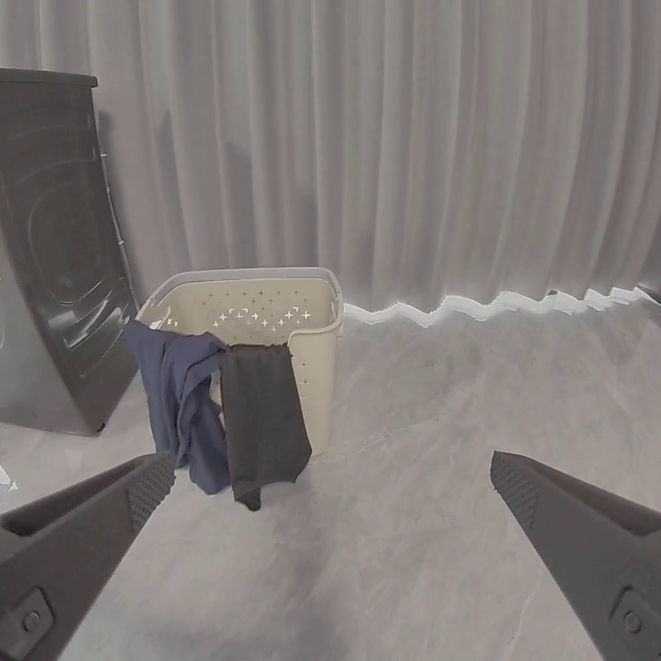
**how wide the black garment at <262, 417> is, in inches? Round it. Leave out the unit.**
6

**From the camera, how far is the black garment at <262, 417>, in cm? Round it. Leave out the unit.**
55

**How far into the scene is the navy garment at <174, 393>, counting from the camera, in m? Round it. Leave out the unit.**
0.53

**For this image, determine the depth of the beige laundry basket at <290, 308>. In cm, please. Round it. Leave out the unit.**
79

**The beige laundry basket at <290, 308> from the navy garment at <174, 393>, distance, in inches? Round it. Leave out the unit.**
13

